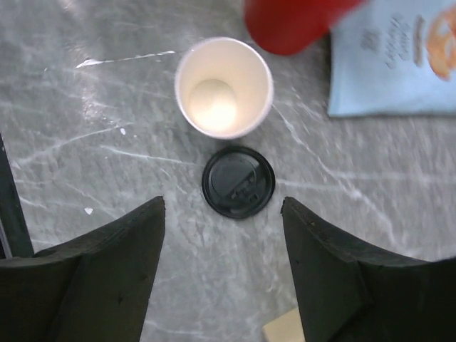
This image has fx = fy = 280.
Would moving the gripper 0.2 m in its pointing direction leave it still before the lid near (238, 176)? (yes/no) No.
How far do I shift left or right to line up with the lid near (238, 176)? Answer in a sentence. To line the gripper up with the lid near (238, 176), it needs to move 1.1 cm to the right.
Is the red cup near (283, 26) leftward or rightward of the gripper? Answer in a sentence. Relative to the end effector, the red cup near (283, 26) falls on the right.
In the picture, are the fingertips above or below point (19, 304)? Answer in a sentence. In the picture, the fingertips are above point (19, 304).
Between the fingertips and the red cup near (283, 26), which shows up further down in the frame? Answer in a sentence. The fingertips are further down in the frame.
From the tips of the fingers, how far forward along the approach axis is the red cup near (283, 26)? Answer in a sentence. Along the gripper's pointing direction, the red cup near (283, 26) lies ahead of the fingertips by 23.0 cm.
